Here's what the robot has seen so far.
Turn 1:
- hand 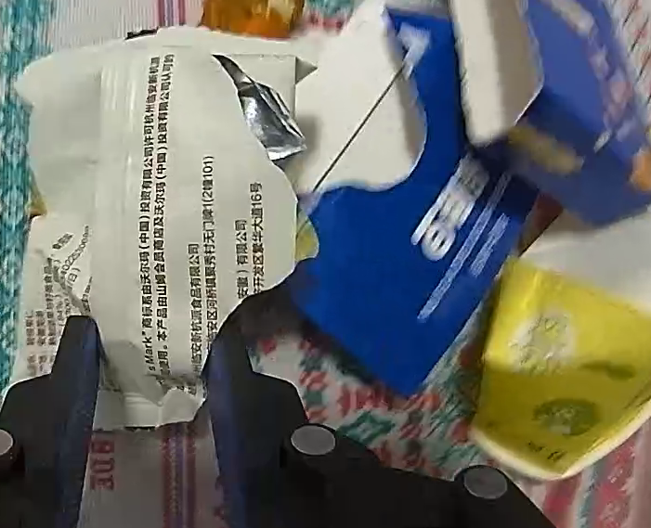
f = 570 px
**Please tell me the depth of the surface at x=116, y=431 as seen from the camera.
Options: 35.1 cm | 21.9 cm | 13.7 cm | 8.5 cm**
13.7 cm

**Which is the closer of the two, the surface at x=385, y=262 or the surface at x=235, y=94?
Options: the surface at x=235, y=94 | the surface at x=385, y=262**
the surface at x=235, y=94

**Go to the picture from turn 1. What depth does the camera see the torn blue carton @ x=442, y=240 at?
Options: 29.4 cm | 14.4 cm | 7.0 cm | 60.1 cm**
14.4 cm

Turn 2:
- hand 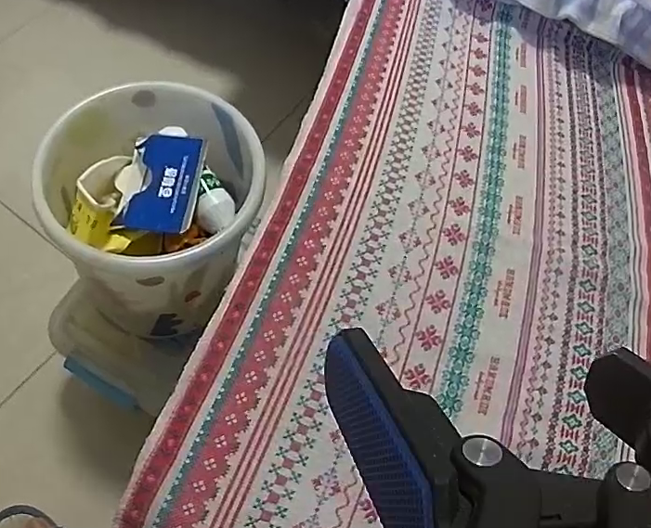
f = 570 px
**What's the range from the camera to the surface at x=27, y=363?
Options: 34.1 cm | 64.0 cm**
64.0 cm

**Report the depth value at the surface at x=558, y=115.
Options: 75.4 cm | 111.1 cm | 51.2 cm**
51.2 cm

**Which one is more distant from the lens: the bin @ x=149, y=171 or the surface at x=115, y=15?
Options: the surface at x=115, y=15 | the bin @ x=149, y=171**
the surface at x=115, y=15

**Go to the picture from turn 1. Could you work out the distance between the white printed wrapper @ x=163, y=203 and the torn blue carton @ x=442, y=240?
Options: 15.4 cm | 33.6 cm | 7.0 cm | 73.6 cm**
7.0 cm

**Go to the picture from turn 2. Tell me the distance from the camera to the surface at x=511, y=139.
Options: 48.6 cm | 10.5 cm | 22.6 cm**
48.6 cm

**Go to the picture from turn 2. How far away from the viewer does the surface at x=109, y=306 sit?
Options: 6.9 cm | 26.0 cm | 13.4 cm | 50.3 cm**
50.3 cm

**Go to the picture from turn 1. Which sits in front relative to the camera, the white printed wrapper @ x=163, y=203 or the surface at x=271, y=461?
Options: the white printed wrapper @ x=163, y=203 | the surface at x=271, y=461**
the surface at x=271, y=461

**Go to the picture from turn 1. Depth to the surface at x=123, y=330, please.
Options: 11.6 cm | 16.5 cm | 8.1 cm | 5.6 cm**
11.6 cm

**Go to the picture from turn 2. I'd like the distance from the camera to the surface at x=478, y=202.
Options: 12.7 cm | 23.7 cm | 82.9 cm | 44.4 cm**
44.4 cm

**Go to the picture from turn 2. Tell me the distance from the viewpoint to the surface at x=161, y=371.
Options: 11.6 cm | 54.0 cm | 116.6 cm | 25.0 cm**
54.0 cm

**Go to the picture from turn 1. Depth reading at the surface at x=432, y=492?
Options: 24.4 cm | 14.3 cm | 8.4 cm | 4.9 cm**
8.4 cm

